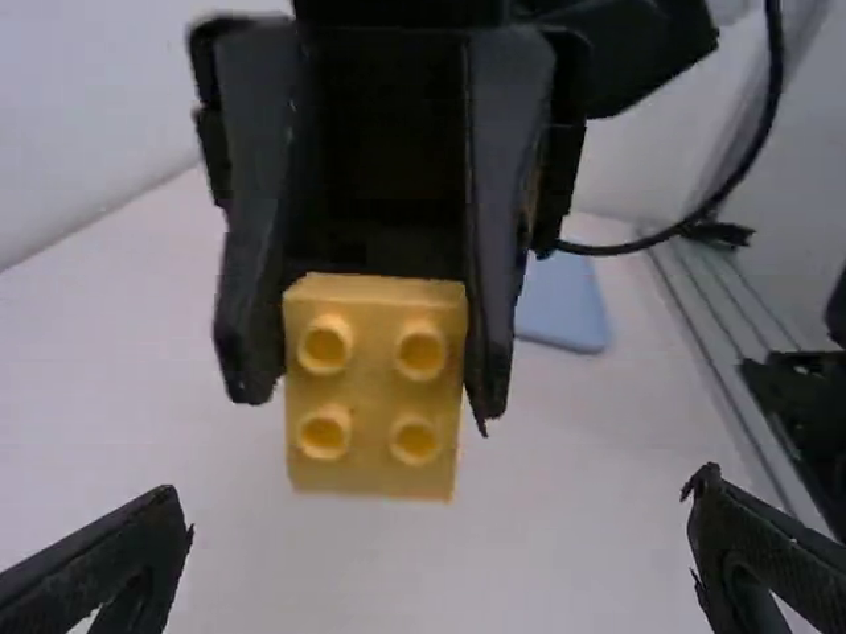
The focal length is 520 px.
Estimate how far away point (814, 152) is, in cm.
74.8
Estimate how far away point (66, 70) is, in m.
0.49
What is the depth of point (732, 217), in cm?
81.6
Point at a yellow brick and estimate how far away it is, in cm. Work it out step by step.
Location: (376, 386)
Edge pixels: (363, 494), (377, 276)
Size in pixels = √((377 − 363)² + (494 − 276)²) = 218 px
Real size ≈ 3.9 cm
Distance = focal length × real size ÷ size in pixels = 520 × 3.9 ÷ 218 = 9.3 cm
